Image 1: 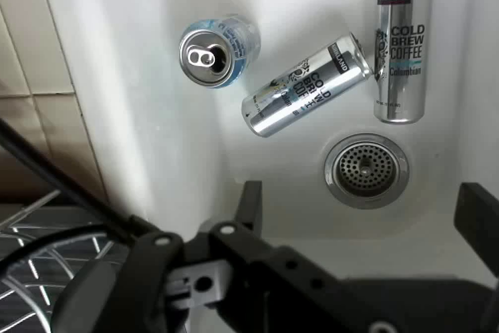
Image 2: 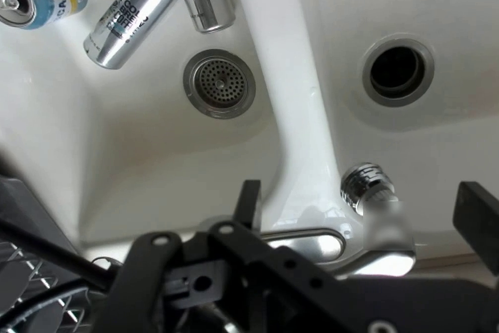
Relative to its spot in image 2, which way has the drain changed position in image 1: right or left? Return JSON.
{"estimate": "right"}

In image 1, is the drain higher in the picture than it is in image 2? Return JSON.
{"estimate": "no"}

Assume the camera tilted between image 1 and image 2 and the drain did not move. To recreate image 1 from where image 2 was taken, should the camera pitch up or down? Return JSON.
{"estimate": "up"}

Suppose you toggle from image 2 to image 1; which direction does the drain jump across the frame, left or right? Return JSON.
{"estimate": "right"}

